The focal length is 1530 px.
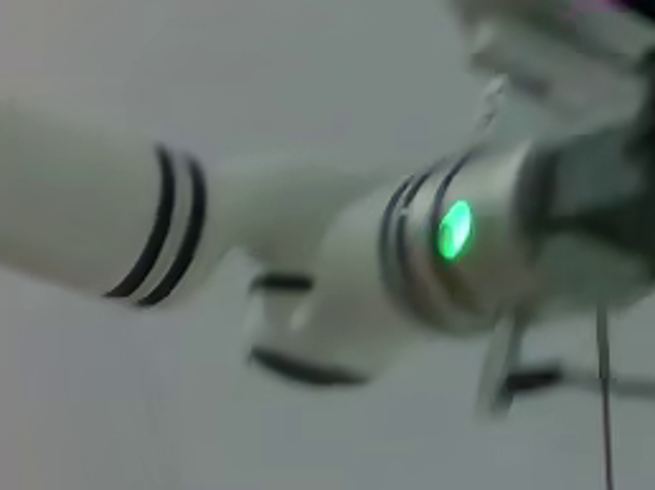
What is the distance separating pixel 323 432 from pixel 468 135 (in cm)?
17.5

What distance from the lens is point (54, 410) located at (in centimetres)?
82.4

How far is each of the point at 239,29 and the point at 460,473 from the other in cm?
25.9

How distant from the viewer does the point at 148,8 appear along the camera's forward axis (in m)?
0.804

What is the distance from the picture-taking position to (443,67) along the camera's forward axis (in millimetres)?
799

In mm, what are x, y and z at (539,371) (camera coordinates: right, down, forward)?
(111, 67, 803)

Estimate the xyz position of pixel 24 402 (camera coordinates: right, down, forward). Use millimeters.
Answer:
(-156, 83, 824)

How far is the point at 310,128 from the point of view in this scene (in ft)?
2.643

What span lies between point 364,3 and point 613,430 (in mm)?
260

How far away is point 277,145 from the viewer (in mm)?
808

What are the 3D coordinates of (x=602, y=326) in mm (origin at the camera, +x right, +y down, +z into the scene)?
(146, 43, 805)

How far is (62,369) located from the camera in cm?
82.2

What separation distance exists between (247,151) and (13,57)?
0.405 ft

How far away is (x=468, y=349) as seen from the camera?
0.811 meters

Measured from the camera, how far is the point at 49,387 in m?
0.823

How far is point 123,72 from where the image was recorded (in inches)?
31.82
